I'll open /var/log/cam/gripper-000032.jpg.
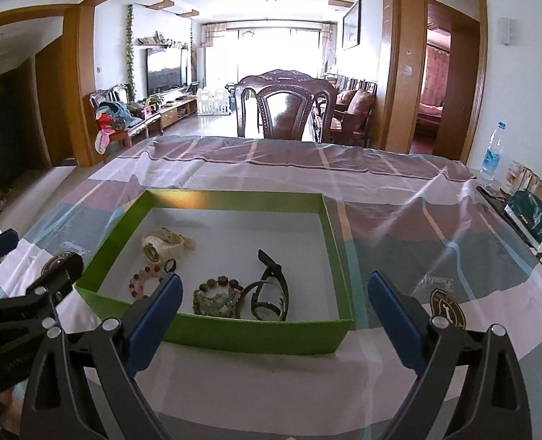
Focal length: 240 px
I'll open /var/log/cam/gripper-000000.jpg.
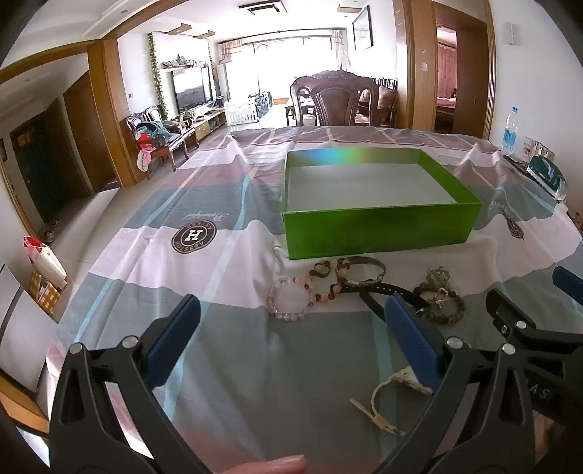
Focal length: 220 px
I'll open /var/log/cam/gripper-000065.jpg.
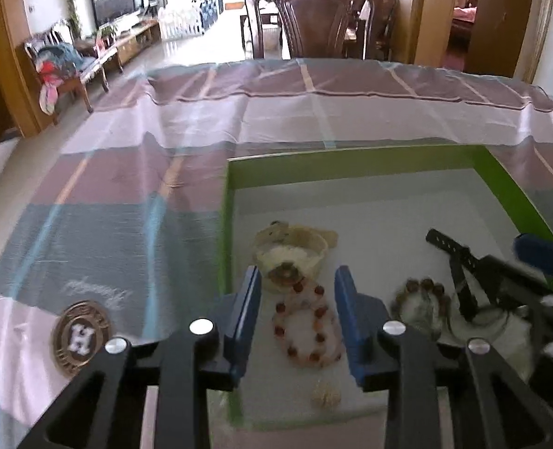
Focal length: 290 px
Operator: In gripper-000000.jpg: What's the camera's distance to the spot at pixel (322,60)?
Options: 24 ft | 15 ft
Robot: 15 ft
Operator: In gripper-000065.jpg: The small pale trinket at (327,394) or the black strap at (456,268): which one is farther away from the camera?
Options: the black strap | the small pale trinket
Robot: the black strap
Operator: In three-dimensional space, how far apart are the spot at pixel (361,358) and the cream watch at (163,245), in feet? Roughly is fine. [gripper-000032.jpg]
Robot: 1 ft
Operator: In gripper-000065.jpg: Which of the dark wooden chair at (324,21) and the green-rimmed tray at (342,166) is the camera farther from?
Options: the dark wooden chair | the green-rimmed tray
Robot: the dark wooden chair
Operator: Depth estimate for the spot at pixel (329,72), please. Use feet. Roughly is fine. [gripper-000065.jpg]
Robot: 2 ft
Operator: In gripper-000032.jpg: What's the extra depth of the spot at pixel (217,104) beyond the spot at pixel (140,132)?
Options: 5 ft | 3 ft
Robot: 5 ft
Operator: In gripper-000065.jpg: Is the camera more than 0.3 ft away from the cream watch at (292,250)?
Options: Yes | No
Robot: Yes
